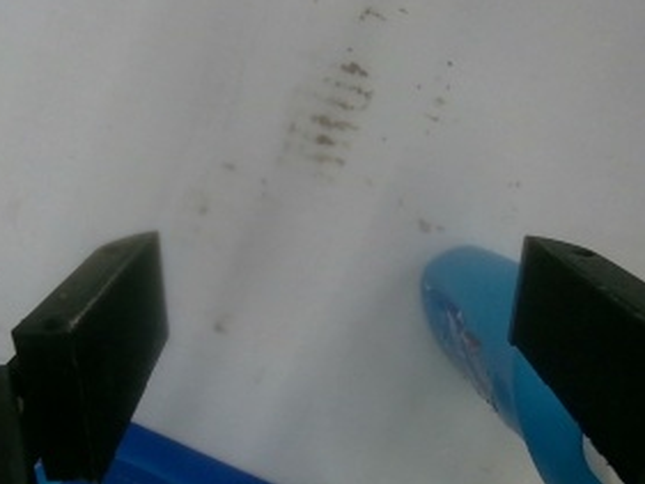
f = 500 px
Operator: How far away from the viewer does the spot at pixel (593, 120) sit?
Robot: 0.306 m
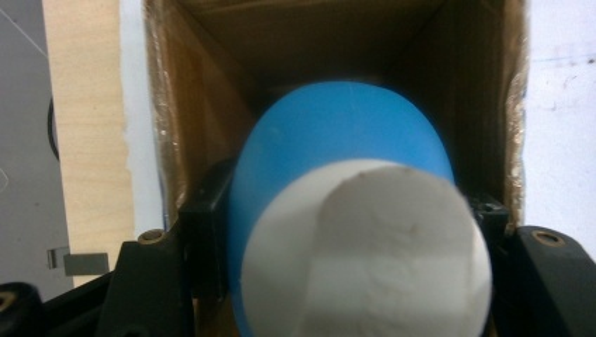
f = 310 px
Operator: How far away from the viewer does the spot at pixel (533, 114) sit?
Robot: 0.230 m
